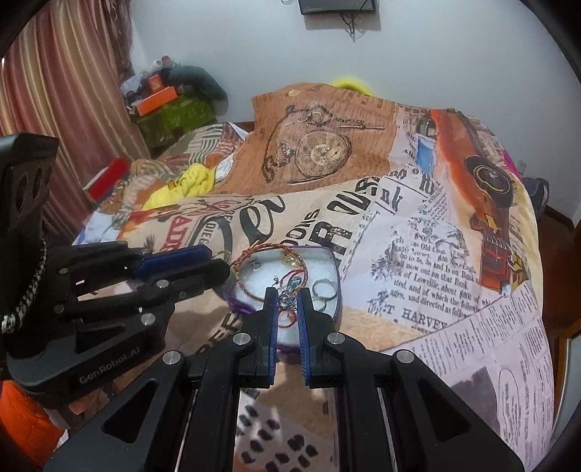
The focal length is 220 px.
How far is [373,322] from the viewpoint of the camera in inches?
6.70

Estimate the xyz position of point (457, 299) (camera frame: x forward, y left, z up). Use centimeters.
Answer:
(16.3, -16.9, -5.8)

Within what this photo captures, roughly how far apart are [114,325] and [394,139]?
1.685 ft

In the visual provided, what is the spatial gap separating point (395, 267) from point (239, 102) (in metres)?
1.625

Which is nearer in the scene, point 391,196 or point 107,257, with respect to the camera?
point 107,257

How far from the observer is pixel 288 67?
3.497 feet

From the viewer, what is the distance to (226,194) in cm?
50.9

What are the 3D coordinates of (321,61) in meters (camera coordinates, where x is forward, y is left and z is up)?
(0.968, -0.222, 1.018)

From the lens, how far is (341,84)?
104.0 centimetres

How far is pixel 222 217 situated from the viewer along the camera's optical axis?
285 mm

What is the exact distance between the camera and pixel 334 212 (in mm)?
251

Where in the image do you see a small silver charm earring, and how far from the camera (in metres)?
(287, 301), 0.173 metres

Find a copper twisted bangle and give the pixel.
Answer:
(271, 250)

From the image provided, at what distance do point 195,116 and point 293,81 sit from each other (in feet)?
2.396

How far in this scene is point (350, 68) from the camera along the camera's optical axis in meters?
0.938

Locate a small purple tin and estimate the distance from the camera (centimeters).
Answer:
[332,266], 18.7 centimeters

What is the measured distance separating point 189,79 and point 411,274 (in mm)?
1612

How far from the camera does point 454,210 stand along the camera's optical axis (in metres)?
0.276

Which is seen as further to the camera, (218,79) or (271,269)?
(218,79)

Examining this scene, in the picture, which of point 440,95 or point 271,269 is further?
point 440,95
